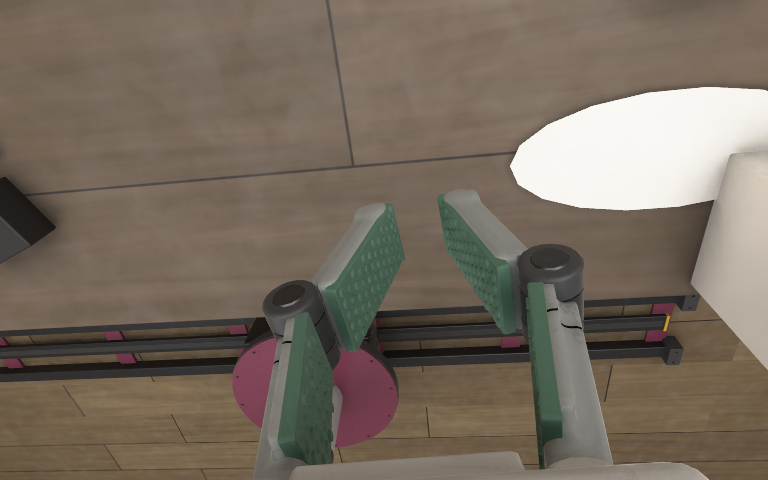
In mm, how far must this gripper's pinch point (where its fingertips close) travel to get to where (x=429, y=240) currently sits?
258

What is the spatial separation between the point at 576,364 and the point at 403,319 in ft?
4.488

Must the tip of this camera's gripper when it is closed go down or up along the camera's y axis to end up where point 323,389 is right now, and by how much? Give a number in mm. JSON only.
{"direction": "down", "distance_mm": 37}

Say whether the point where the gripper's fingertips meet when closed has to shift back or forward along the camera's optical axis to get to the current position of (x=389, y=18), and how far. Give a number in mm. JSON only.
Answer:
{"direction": "forward", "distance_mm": 163}

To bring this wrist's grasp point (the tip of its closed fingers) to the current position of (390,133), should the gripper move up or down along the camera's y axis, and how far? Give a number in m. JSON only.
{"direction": "up", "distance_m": 0.086}

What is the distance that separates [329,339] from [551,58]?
29.3cm

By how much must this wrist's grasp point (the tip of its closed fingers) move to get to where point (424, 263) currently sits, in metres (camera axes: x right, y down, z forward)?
(0.026, 0.023, 0.269)

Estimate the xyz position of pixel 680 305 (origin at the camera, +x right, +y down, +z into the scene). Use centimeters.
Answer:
(85.5, 18.9, 128.9)

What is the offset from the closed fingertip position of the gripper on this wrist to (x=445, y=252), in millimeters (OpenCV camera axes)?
(45, 12, 262)

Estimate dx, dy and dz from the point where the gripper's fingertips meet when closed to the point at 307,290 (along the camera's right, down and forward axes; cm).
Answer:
(-3.4, 1.4, -3.5)

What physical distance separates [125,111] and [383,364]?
37.79 inches

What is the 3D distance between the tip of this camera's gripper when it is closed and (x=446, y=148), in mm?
226

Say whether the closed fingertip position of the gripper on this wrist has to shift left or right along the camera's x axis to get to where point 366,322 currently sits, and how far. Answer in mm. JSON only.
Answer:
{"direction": "left", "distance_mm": 18}

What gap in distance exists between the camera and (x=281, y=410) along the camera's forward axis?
91 mm

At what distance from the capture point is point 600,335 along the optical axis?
142.8cm

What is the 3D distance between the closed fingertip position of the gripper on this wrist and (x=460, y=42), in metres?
0.226

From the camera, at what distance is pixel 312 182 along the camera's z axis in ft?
1.281

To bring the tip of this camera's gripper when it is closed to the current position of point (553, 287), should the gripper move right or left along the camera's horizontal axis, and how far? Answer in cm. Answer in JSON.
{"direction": "right", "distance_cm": 2.7}

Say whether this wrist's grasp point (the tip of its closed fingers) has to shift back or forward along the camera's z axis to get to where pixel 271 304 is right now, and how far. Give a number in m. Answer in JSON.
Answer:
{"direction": "back", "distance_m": 0.037}

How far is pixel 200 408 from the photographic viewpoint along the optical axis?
1.727 m
